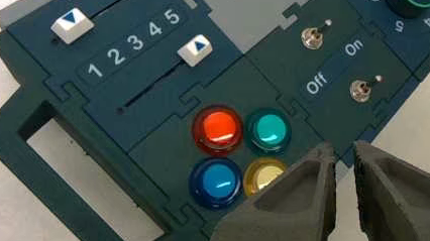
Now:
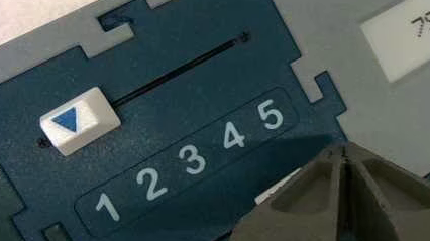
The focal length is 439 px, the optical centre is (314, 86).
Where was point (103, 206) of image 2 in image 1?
[92, 70]
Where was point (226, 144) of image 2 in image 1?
[152, 33]
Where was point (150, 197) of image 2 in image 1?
[117, 63]
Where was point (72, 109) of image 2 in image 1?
[70, 13]
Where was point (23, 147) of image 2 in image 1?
[43, 45]
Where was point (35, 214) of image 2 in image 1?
[56, 77]
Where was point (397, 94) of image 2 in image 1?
[236, 1]
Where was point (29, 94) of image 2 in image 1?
[40, 20]
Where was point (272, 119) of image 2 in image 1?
[173, 18]
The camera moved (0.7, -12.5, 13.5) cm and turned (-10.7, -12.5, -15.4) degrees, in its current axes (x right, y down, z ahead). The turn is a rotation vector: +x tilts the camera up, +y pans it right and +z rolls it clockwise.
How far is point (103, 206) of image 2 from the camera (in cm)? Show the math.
In image 1: (92, 70)
Lens distortion: small
With the camera's turn undone = (92, 70) rotated by (10.7, 12.5, 15.4) degrees = (218, -52)
Parallax in y = -52 − 206 = -258 px
Pixels from centre = -52 − 86 = -138 px
Depth = (focal length × move down − pixels from centre × move ahead) / parallax = (439 × (-12.5) − (-138) × 13.5) / (-258) = (-5487.5 − (-1863)) / (-258) = -3624.5 / (-258) = 14.0 cm
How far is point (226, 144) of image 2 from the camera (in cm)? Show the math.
In image 1: (152, 33)
Lens distortion: small
With the camera's turn undone = (152, 33) rotated by (10.7, 12.5, 15.4) degrees = (279, -77)
Parallax in y = -77 − 144 = -221 px
Pixels from centre = -77 − 86 = -163 px
Depth = (focal length × move down − pixels from centre × move ahead) / parallax = (439 × (-12.5) − (-163) × 13.5) / (-221) = (-5487.5 − (-2200.5)) / (-221) = -3287 / (-221) = 14.9 cm
